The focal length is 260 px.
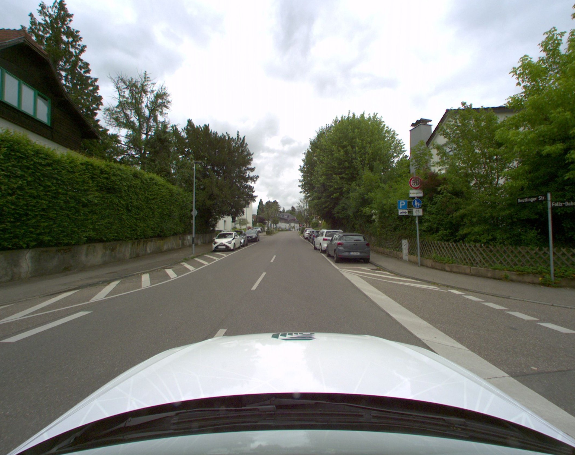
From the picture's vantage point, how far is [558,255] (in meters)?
8.52

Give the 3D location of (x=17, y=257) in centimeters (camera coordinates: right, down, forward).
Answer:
(-898, 98, 878)

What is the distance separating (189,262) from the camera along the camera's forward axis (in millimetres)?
14231

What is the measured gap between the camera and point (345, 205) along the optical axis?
89.0ft

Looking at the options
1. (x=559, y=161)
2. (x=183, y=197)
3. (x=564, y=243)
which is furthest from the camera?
(x=183, y=197)

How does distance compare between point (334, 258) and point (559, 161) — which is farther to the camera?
point (334, 258)

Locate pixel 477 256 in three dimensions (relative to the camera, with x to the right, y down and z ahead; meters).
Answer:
(6.76, 1.02, 9.28)

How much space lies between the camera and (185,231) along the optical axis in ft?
75.8

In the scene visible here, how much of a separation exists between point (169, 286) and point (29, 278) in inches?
214

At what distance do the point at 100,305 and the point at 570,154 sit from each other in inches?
490

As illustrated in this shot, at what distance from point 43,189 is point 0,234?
6.08ft

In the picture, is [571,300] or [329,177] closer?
[571,300]

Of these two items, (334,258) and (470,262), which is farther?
(334,258)

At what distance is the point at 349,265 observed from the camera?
12.3 meters

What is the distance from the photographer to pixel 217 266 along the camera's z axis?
12050mm

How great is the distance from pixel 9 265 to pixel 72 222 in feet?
7.78

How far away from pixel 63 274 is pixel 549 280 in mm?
16499

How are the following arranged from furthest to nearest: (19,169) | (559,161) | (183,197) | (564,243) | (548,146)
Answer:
(183,197)
(564,243)
(19,169)
(559,161)
(548,146)

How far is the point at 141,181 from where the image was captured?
47.3 ft

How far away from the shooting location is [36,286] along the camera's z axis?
8.20 meters

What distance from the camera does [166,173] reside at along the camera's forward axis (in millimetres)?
19782

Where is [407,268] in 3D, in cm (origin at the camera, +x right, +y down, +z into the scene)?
(496, 170, 1083)

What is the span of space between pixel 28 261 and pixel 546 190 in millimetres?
17169
